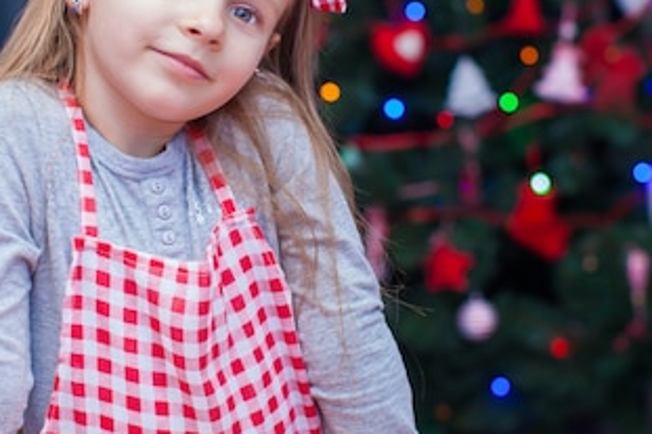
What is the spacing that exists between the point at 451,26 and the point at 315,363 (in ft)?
6.65

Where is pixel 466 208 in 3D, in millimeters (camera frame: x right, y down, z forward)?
(269, -16, 3136)

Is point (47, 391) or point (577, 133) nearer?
point (47, 391)

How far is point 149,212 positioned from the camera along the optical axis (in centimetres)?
116

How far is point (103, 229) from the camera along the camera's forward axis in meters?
1.13

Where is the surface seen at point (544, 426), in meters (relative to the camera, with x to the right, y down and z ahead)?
(0.43, 0.42, 3.26)

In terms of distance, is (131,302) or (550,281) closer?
(131,302)

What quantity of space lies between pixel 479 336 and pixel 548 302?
30cm

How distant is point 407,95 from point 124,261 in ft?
6.95

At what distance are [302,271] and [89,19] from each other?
24 centimetres

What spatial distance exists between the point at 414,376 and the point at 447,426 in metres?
0.20

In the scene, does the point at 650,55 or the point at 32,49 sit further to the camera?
the point at 650,55

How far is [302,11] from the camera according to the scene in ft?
4.10

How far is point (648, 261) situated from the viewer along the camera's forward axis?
306 cm

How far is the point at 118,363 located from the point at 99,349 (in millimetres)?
16

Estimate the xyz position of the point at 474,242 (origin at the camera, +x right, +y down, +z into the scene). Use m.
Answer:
(0.28, 0.05, 3.05)

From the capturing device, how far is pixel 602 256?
3075 millimetres

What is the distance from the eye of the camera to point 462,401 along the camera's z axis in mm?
3227

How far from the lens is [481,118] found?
3.18 metres

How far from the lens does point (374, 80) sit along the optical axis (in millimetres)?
3159

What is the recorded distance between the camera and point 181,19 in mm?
1084
